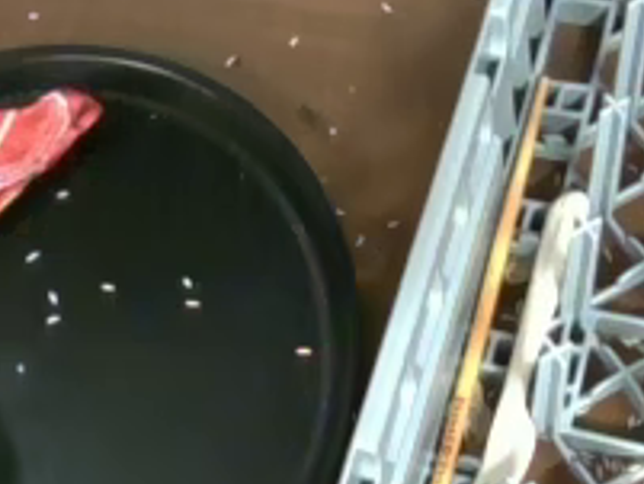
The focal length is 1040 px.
**Question:** Tell me: point 507,155 or point 91,155, which is nearer the camera?
A: point 507,155
B: point 91,155
**Answer:** A

**Question:** Can you tell how far point 142,479 is from the camera?
A: 0.25 m
B: 0.47 m
**Answer:** B

**Question:** Tell me the distance from the viewpoint to point 533,347.
A: 0.21 m
B: 0.44 m
**Answer:** B

**Question:** From this vantage point, how far off is point 107,286?
A: 0.52 m
B: 1.23 m
C: 0.80 m
**Answer:** A

**Question:** Does the gap between the lens and point 597,206 exceed 0.2 m?
A: Yes
B: No
**Answer:** A

